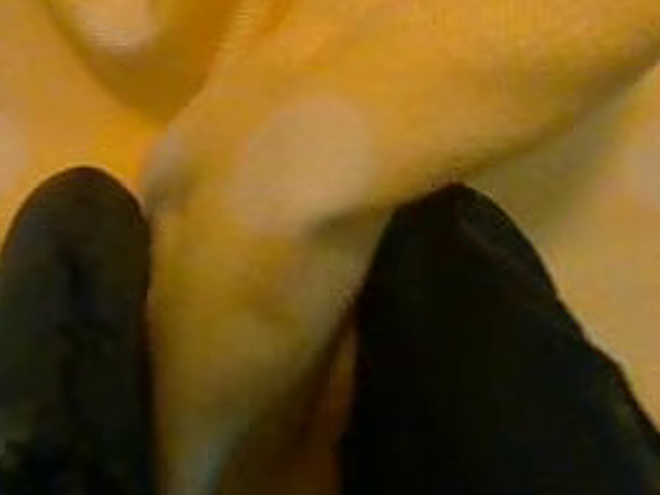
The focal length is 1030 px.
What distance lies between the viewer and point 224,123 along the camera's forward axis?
3.08 inches

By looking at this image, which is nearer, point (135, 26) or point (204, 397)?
point (204, 397)

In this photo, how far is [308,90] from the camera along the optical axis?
0.241 feet

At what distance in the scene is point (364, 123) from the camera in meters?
0.071

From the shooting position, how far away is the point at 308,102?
0.073 meters

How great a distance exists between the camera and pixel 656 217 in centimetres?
10.7

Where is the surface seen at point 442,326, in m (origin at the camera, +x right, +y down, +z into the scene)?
(0.007, 0.005, 0.067)

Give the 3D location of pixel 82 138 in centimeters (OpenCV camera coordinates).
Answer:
(-2.6, -1.1, 10.5)

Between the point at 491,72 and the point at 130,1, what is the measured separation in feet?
0.140

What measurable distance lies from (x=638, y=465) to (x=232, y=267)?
0.028 meters

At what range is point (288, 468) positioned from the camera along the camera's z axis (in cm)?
7.8

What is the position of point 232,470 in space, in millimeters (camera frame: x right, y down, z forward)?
(-7, 16, 76)

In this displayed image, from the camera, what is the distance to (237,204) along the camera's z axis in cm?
7.2

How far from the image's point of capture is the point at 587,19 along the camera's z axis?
7.2 cm

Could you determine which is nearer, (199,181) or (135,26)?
(199,181)

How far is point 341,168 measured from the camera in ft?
0.230

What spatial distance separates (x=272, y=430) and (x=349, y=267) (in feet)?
0.044

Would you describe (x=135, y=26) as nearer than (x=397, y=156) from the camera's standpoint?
No

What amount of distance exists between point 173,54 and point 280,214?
1.34 inches

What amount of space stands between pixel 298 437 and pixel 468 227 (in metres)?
0.020

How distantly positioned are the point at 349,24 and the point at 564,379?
30mm
